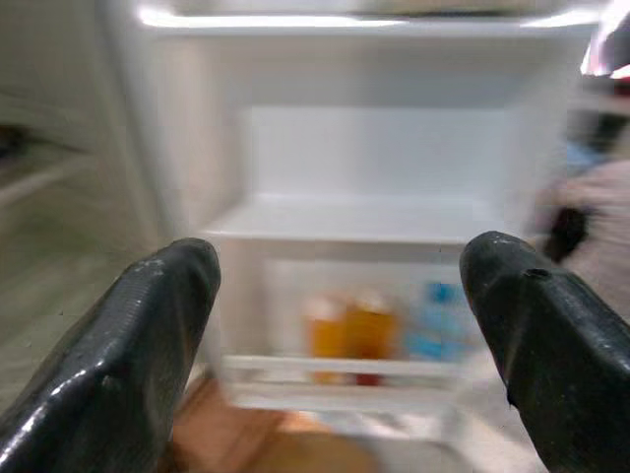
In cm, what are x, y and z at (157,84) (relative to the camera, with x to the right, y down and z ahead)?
(-15.9, -14.9, 39.3)

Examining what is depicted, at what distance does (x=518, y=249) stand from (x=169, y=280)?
0.073m

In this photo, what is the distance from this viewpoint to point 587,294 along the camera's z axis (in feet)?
0.232

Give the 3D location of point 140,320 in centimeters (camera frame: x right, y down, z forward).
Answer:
(-2.8, 1.4, 6.4)

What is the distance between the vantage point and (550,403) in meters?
0.068

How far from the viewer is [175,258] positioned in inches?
3.19

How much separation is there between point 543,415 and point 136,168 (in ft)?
1.620

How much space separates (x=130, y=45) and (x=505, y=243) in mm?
397

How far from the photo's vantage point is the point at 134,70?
38.8 cm

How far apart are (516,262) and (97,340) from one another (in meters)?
0.077

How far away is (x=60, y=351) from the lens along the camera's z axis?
0.061 meters

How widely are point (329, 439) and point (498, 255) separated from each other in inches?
34.34

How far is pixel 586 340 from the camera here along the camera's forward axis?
0.205ft

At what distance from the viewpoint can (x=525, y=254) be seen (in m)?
0.086

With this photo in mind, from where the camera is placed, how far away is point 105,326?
6.1 centimetres

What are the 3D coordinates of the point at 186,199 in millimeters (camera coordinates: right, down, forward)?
(-153, -42, 465)

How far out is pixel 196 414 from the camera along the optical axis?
0.714 meters
